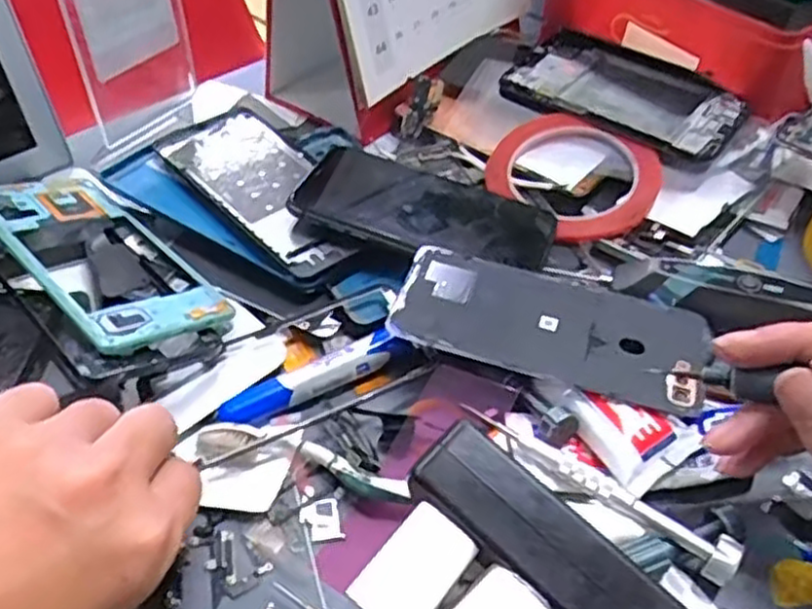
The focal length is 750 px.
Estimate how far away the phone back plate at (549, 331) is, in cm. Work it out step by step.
Edges: (400, 288), (702, 368)
Real span ≈ 15.6 cm
Apparent span = sqrt((702 - 400)^2 + (368 - 288)^2) = 312 px
Depth = focal length * real span / apparent span = 750 * 15.6 / 312 = 37.5 cm
